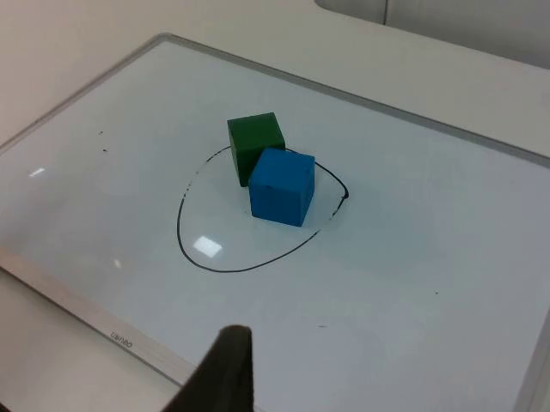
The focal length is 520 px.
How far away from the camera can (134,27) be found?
762 mm

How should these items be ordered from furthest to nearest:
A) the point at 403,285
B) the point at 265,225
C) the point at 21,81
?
the point at 21,81 > the point at 265,225 > the point at 403,285

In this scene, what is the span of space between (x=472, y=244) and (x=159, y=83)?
42.4 centimetres

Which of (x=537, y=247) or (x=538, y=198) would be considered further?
(x=538, y=198)

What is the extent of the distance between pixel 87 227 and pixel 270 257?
185mm

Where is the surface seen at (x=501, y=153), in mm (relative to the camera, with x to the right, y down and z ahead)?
(234, -70, 544)

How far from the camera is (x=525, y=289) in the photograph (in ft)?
1.435

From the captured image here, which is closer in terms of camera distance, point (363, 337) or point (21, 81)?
point (363, 337)

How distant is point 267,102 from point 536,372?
40.1cm

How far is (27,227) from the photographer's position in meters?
0.519

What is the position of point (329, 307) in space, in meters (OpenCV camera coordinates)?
(0.046, 0.073, 0.437)

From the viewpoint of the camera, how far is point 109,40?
0.742 metres

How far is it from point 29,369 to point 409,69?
0.525 m

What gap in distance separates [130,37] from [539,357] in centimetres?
64.3

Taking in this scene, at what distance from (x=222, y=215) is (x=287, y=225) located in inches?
2.60

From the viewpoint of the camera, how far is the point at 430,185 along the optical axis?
520mm

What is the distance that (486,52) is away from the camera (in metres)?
0.724

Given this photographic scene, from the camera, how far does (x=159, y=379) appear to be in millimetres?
406

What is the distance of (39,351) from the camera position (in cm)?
42.9

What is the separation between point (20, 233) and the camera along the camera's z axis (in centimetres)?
51.5

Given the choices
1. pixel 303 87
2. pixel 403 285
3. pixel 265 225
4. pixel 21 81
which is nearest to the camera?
pixel 403 285

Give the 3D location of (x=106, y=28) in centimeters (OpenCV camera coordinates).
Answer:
(-24.2, -27.9, 76.5)
